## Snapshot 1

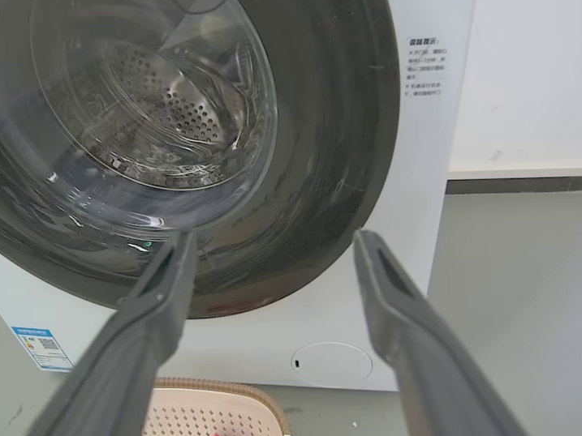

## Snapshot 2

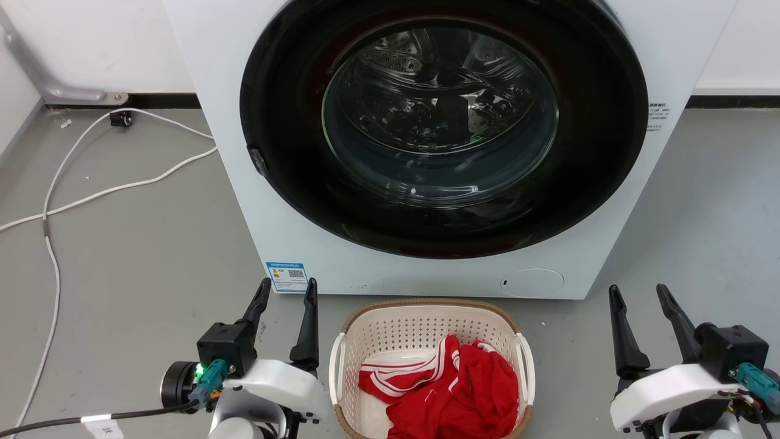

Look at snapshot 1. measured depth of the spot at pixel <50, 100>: 0.42 m
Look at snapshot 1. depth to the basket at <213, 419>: 0.54 m
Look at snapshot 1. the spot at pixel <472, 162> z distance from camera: 1.06 m
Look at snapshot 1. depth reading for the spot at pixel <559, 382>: 0.64 m
